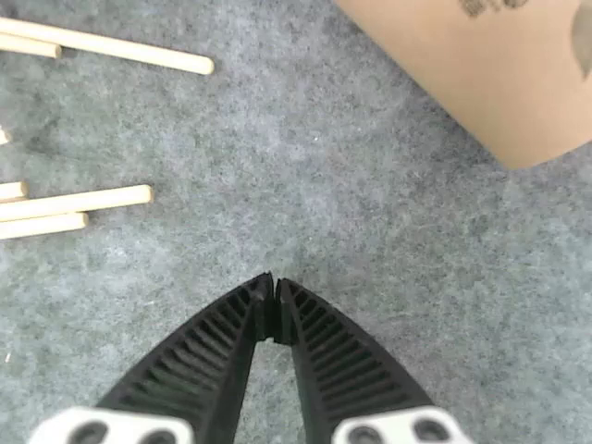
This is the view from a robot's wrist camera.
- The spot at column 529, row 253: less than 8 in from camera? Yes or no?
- yes
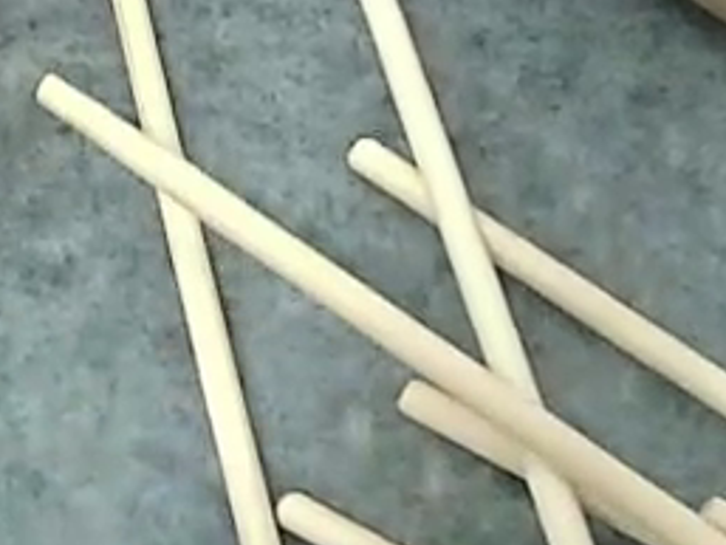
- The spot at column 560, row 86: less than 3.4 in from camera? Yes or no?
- no
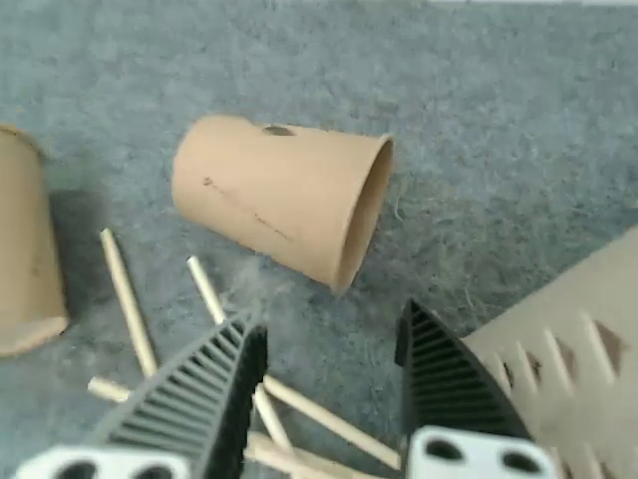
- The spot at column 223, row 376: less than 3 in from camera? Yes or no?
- no
